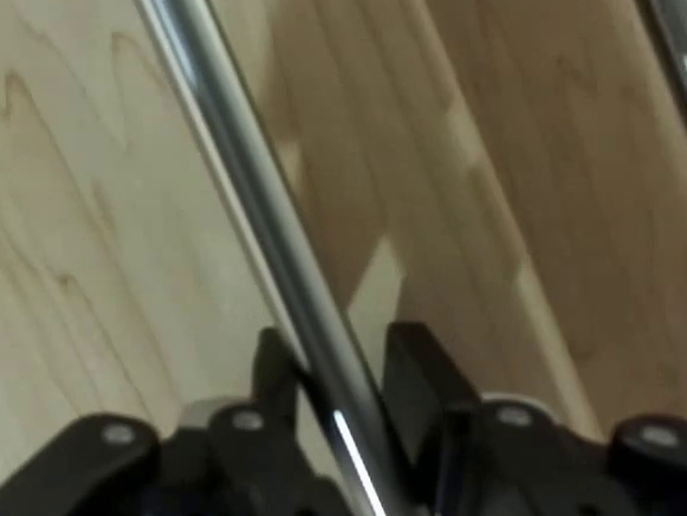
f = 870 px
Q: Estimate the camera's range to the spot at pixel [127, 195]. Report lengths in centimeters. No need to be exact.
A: Close to 21 cm.
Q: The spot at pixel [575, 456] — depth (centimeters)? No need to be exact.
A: Its depth is about 12 cm.
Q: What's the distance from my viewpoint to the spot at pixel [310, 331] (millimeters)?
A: I'd estimate 151 mm.
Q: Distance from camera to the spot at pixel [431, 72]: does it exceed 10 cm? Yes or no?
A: yes
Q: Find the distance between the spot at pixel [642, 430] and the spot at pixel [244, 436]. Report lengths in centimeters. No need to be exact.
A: Just about 6 cm.
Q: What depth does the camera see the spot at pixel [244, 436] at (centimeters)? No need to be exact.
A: Its depth is about 12 cm.
